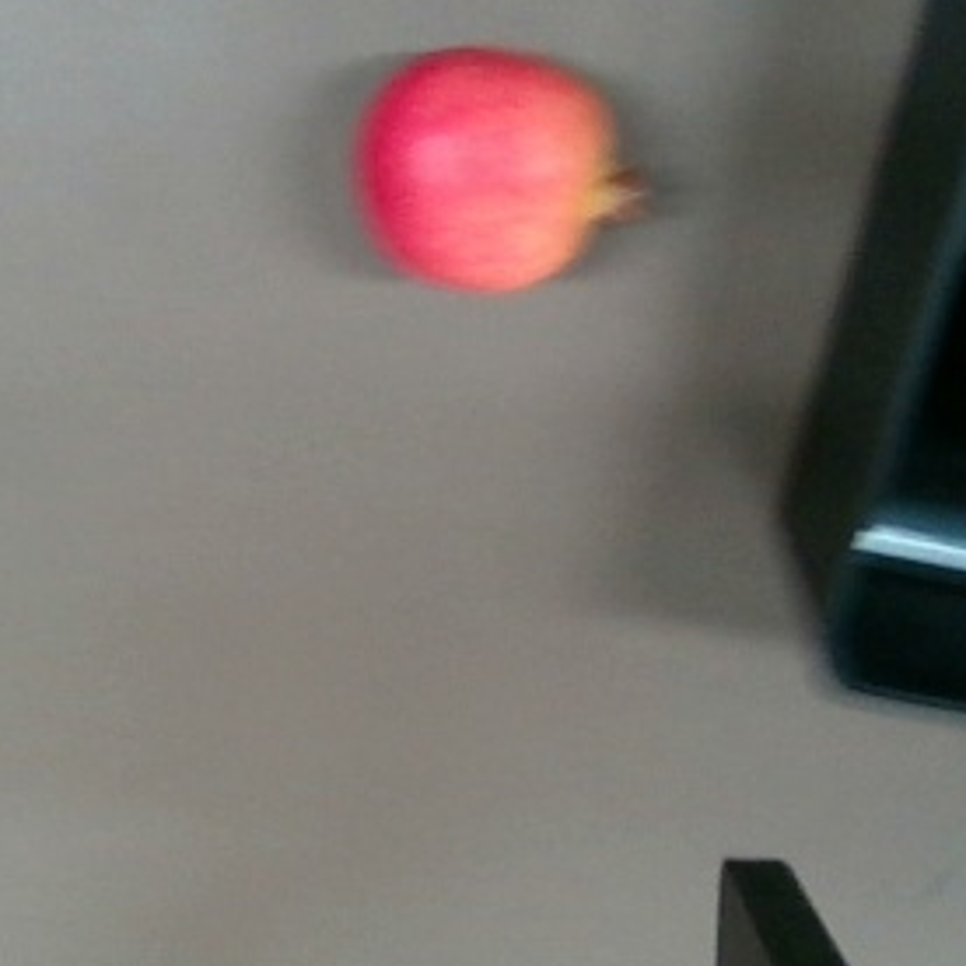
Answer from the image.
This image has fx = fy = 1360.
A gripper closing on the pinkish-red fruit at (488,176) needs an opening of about 3.1 inches.
